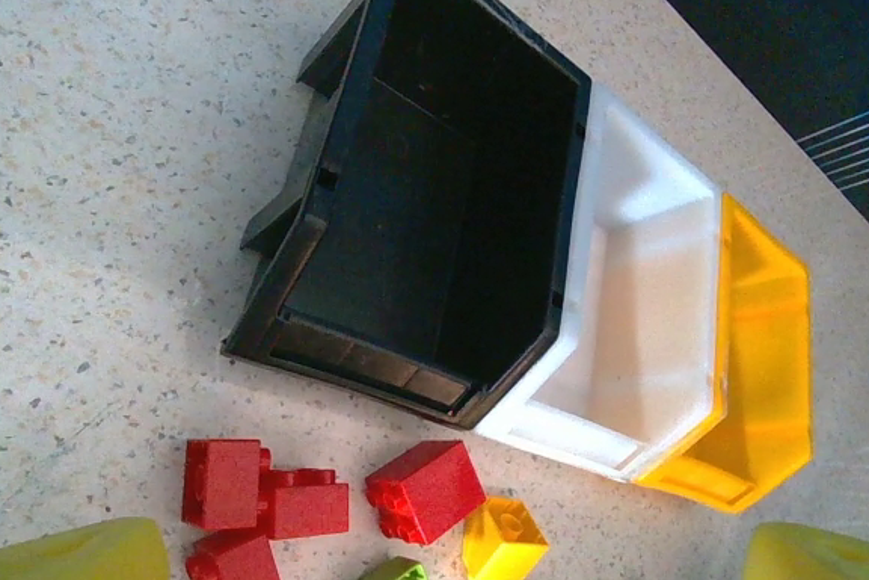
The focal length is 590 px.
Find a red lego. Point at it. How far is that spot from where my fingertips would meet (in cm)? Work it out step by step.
Where the fingertips would meet: at (453, 550), depth ≈ 9.3 cm
Red lego: at (423, 493), depth ≈ 25.5 cm
Forward = object depth − fingertip depth = 25.5 − 9.3 = 16.2 cm
Right of the fingertips ≈ -1.1 cm
Down from the fingertips ≈ 3.5 cm
Straight-line distance = √(forward² + right² + down²) = √(16.2² + (-1.1)² + 3.5²) = 16.6 cm
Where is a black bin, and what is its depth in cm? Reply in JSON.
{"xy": [412, 237], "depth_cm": 30.7}
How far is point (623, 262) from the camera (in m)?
0.39
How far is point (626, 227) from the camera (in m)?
0.40
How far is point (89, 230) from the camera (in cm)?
22.1
